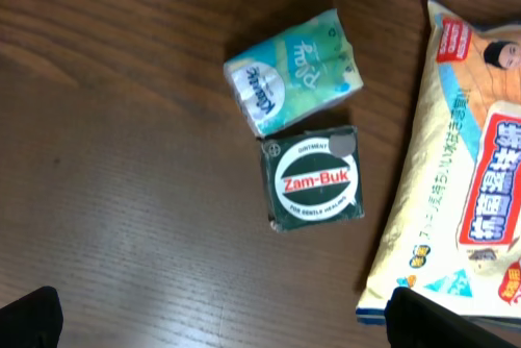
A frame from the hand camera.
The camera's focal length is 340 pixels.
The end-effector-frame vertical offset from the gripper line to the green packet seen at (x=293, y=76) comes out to 4.3 centimeters up.
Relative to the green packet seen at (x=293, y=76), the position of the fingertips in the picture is lower.
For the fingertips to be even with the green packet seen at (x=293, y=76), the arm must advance 14.1 centimeters.
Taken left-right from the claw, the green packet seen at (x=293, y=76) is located 4.4 centimeters right.
